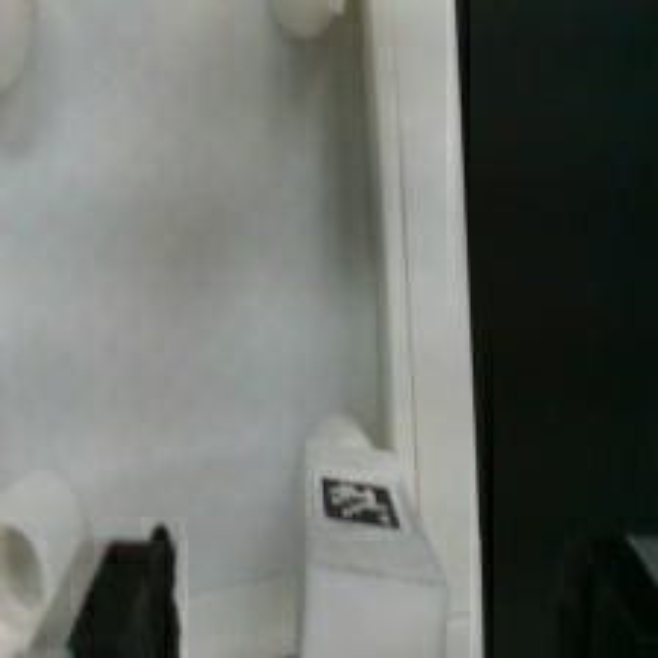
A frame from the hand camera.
Work out whether point (630, 530) or point (83, 48) is the more distant one. Tell me briefly.
=> Of the pair point (630, 530) and point (83, 48), the one farther out is point (630, 530).
Determine whether point (45, 227) is positioned at a distance of less than 7 cm from the camera. Write 1 for yes and 0 for no.
=> 0
what is distance of point (251, 71) to the camera
In centimeters, please. Tell me briefly.
=> Measured from the camera, point (251, 71) is 17.2 cm away.
From the camera, how far is point (365, 221) (centimeters)? Tell me briefly.
=> Relative to the camera, point (365, 221) sits at a depth of 17.8 cm.
how far apart point (83, 48) and point (45, 227)
In centimeters, please. Tell me briefly.
=> Going straight from point (83, 48) to point (45, 227) covers 3.9 cm.
How far from the camera would you say point (330, 268) is (centimeters)? Tell me briefly.
=> Measured from the camera, point (330, 268) is 17.9 cm away.
depth of point (16, 57)
In centimeters, please. Tell me briefly.
=> The range from the camera to point (16, 57) is 15.9 cm.
